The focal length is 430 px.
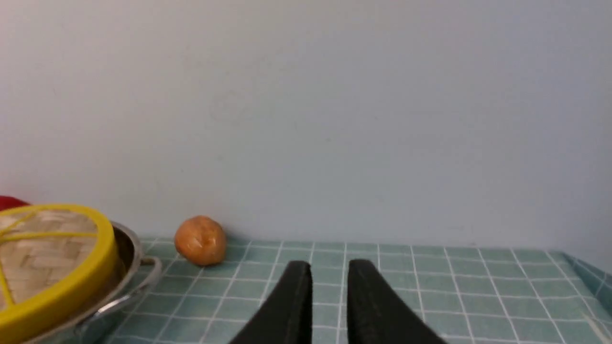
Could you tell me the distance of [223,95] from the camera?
0.576 meters

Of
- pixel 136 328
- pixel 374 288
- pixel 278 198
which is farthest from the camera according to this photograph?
pixel 278 198

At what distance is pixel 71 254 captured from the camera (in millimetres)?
448

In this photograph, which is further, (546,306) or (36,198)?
(36,198)

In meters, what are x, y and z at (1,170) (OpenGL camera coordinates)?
(-0.471, 0.014, -0.651)

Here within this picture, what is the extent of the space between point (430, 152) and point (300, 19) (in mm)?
238

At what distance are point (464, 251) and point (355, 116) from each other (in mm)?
254

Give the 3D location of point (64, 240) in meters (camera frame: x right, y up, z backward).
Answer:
(-0.268, -0.065, -0.466)

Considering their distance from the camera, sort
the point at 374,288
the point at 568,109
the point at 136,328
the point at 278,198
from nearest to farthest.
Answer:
the point at 374,288
the point at 136,328
the point at 568,109
the point at 278,198

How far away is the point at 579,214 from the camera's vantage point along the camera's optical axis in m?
0.599

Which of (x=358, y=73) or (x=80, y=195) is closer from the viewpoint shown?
(x=358, y=73)

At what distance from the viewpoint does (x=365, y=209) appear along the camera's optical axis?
2.059 ft

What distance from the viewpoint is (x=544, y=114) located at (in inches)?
21.41

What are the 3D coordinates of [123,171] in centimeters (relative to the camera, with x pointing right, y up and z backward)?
(-28.0, 1.2, -63.6)

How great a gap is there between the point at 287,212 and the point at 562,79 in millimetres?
396

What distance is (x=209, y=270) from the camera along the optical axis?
1.934 feet

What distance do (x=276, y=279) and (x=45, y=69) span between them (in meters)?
0.417

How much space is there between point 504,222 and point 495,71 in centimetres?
21.7

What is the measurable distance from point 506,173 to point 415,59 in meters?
0.199

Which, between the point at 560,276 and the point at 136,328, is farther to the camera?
the point at 560,276

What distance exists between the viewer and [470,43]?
51.6cm

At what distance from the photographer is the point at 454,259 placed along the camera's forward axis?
609 mm

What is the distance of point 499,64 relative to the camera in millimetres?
523
